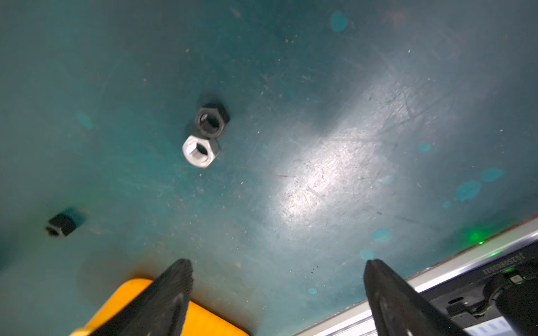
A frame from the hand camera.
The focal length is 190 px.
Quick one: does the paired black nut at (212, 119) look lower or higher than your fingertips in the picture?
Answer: Higher.
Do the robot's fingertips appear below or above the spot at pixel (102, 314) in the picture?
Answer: Above.
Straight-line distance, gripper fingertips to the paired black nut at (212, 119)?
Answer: About 4.1 inches.
